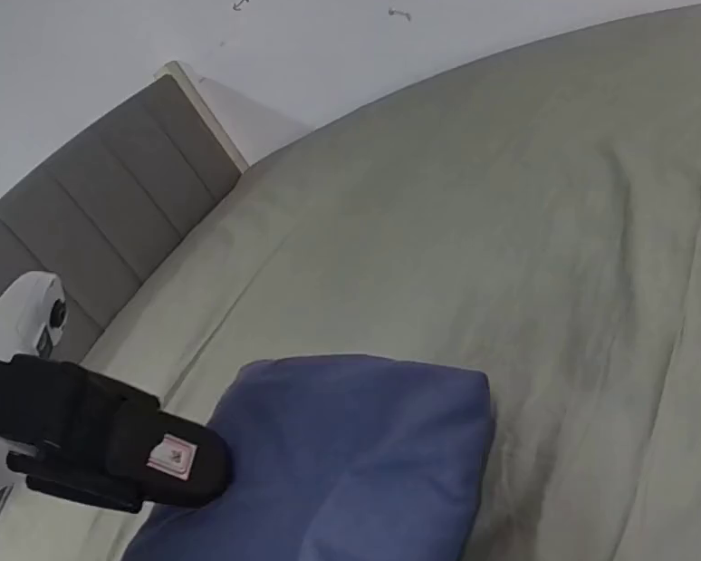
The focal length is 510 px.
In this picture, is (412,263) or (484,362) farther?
(412,263)

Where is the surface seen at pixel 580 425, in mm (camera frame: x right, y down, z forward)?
(107, 65, 216)

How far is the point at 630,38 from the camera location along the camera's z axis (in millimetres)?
732

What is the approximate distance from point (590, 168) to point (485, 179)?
0.110m

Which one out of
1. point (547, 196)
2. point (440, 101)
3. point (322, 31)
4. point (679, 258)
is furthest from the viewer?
point (322, 31)

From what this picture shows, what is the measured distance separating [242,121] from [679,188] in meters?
1.287

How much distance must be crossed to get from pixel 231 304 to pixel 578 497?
488mm

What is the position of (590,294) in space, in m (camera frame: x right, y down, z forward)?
(0.141, 0.004, 0.285)

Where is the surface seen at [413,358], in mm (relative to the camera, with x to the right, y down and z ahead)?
(40, 50, 330)

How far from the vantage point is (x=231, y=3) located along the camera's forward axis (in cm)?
121.8

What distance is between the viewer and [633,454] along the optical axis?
0.615ft

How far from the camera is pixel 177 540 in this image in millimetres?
210

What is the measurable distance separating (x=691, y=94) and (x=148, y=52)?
4.533ft

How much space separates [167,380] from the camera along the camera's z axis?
0.557 meters

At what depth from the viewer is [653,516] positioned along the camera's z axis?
161 millimetres

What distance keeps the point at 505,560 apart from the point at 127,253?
1.093 m

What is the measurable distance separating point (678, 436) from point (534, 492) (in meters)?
0.070

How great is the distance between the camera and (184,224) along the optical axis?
124.9cm

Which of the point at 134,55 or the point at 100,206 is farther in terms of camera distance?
the point at 134,55

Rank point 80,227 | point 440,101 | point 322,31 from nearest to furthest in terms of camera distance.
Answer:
point 440,101
point 80,227
point 322,31

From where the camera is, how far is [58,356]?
921 mm

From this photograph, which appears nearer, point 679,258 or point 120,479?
point 120,479

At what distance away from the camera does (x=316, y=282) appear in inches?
20.26
